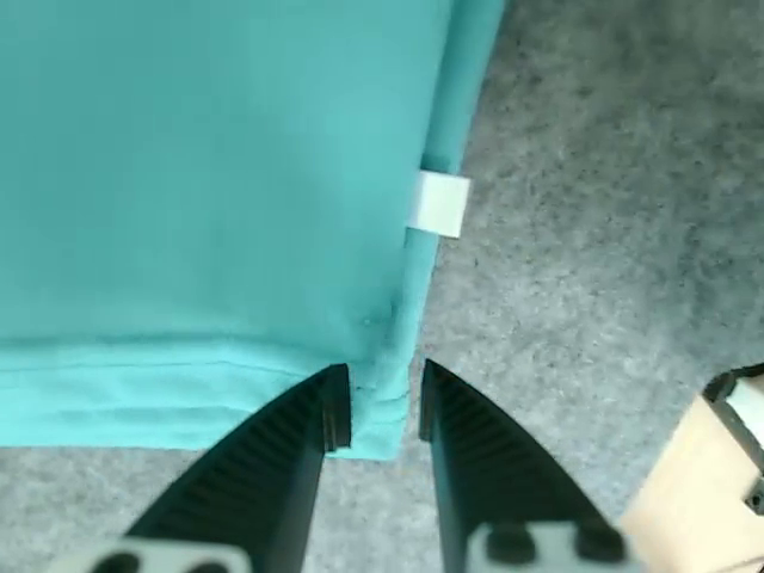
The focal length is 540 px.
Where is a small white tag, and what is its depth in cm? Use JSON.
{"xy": [441, 203], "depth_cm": 12.5}
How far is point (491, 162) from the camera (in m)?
0.129
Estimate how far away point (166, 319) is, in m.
0.130
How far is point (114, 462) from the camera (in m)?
0.162
